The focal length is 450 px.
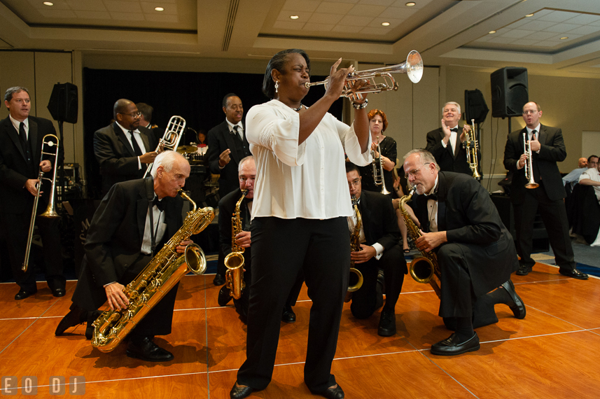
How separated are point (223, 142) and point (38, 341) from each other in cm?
218

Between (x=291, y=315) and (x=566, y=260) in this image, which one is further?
(x=566, y=260)

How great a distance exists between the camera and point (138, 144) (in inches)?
156

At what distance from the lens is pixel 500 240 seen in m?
2.61

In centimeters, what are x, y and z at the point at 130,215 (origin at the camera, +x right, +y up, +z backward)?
(-92, -9, -245)

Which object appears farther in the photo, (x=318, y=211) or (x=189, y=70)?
(x=189, y=70)

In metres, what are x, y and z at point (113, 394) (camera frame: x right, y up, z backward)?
(-0.86, -0.90, -2.07)

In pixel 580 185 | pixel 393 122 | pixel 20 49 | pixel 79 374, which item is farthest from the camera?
pixel 393 122

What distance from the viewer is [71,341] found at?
273 cm

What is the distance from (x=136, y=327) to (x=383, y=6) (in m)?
5.57

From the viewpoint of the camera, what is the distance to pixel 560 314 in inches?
120

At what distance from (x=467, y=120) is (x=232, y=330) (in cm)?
481

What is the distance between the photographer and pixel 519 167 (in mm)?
4195

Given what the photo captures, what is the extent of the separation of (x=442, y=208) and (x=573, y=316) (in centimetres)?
128

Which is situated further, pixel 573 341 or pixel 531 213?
pixel 531 213

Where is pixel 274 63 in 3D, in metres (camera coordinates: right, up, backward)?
(-0.11, 0.56, -1.83)

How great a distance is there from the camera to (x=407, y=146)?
29.7 feet

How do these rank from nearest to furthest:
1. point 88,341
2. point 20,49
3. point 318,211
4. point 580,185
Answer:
point 318,211
point 88,341
point 580,185
point 20,49

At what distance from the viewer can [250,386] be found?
2013 mm

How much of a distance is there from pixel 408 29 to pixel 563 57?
3.71m

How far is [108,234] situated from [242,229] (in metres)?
0.95

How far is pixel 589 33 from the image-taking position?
7.60 m

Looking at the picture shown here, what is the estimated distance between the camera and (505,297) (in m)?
2.93
